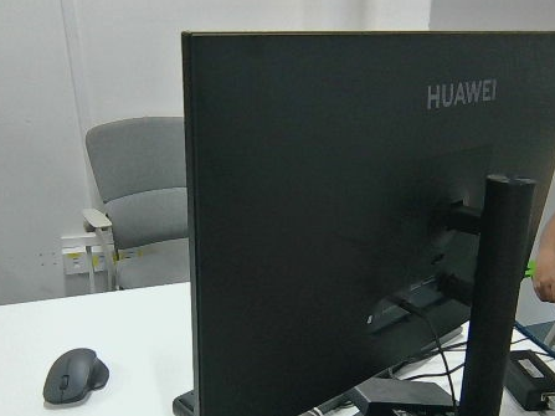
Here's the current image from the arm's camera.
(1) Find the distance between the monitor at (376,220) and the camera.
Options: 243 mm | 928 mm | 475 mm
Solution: 475 mm
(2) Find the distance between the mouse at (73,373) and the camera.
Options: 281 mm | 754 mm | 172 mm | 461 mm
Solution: 754 mm
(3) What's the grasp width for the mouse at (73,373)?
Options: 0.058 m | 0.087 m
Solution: 0.087 m
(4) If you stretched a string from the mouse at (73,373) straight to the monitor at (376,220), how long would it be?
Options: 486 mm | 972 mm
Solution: 486 mm
